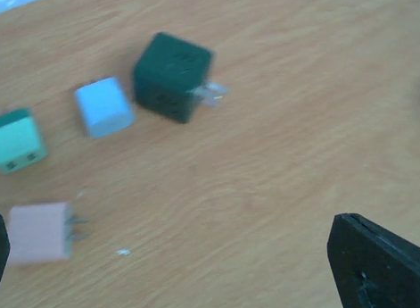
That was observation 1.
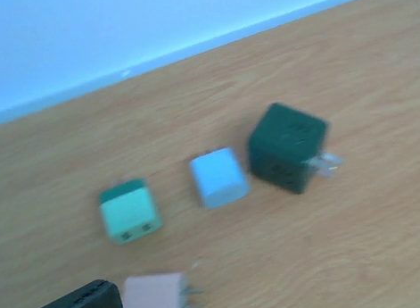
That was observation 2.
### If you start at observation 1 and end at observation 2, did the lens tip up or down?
Up

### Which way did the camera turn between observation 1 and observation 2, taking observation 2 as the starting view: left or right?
Right

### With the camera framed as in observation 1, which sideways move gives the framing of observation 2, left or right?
Left

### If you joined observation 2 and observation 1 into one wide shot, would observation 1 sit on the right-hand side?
Yes

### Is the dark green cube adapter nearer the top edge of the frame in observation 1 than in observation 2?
Yes

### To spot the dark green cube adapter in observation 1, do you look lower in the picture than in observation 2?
No

